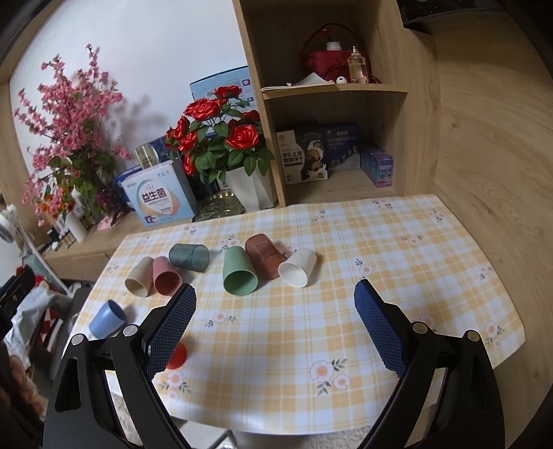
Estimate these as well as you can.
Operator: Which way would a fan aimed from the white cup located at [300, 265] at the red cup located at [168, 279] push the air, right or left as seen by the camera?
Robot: Left.
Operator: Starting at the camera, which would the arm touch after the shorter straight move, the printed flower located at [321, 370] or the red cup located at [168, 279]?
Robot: The printed flower.
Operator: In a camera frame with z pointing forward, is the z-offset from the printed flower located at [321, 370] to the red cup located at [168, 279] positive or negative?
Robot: Positive.
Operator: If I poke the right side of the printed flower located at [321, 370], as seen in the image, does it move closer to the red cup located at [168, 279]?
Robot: Yes.
